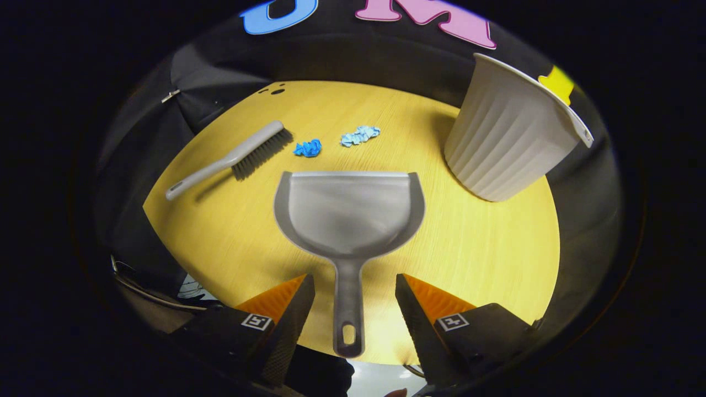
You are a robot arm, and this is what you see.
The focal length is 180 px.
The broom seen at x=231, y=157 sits 9.0 inches from the camera.
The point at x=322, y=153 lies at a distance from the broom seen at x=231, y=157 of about 6.5 inches.
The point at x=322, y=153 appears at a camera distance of 12.1 inches.
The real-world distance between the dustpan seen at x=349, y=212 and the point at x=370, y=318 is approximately 6.5 inches.
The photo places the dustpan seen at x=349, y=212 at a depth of 9.6 inches.
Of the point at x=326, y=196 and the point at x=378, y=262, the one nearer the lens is the point at x=378, y=262.
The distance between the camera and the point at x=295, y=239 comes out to 7.9 inches.
